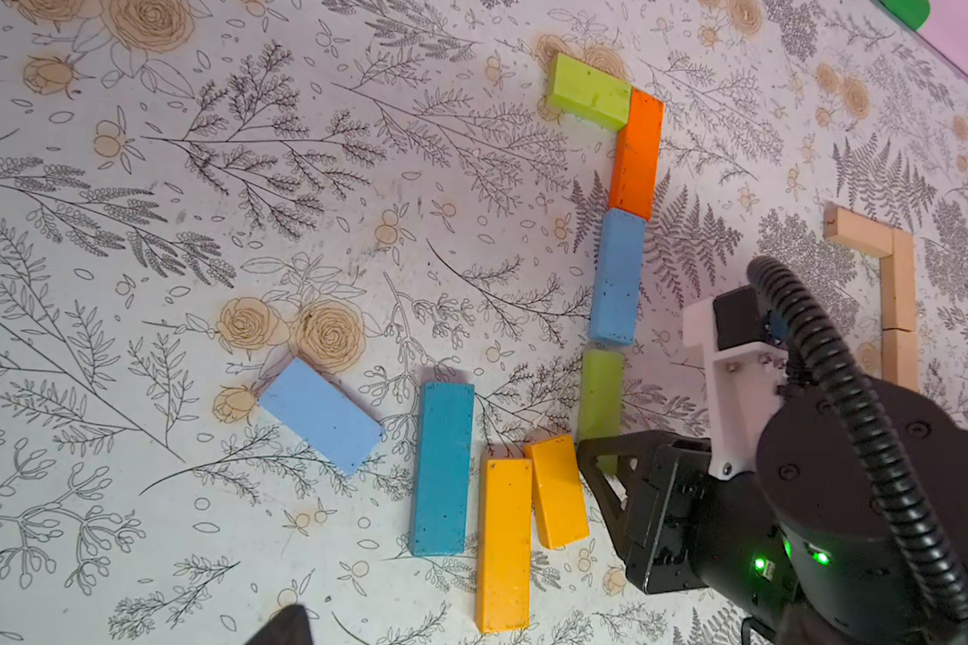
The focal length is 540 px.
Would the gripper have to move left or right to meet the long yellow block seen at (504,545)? left
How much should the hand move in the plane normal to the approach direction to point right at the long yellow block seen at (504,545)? 2.7 cm left, then 16.2 cm down
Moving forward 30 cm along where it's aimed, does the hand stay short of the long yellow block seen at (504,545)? no
